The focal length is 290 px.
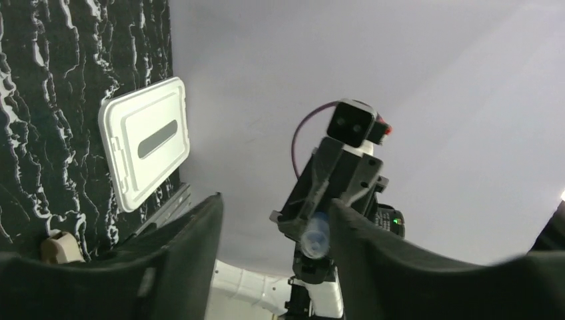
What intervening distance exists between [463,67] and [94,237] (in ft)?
2.59

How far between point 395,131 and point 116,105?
0.59 metres

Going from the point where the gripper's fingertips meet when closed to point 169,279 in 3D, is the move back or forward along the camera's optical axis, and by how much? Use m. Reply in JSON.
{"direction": "back", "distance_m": 0.075}

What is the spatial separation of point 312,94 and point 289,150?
0.15 m

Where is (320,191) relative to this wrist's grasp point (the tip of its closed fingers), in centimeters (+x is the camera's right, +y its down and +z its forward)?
(3.5, 0.4, 7.1)

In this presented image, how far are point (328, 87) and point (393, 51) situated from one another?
0.16 meters

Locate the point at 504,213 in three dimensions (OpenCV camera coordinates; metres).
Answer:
(0.576, 0.129, 0.723)

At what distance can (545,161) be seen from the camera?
0.66 m

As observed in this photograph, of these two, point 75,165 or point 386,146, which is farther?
point 386,146

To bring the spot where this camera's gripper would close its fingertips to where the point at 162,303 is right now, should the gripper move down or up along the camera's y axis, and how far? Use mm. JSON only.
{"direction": "down", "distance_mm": 17}

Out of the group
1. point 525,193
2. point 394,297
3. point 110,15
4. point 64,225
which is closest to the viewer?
point 394,297

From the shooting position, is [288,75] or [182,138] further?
[182,138]

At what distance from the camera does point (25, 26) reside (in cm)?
32.7

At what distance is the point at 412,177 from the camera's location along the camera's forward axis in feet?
2.37

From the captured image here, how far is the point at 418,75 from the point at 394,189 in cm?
28.3

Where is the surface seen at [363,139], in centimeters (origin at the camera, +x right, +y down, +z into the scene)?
(9.0, -2.5, 30.2)

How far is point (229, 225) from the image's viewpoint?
0.87 meters

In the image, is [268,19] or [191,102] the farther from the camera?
[191,102]

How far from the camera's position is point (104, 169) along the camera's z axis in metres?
0.48

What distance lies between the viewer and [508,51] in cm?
58.9

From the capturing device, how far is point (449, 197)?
28.61 inches

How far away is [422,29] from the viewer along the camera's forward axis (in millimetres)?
603

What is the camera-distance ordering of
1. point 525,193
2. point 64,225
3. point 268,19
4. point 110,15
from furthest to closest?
point 525,193, point 268,19, point 110,15, point 64,225

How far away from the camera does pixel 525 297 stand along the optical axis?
33mm

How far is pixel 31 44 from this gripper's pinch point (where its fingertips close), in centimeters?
37.8

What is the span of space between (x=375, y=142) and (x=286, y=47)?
44.2cm

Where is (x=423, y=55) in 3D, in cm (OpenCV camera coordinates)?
(31.7, -23.4, 62.0)
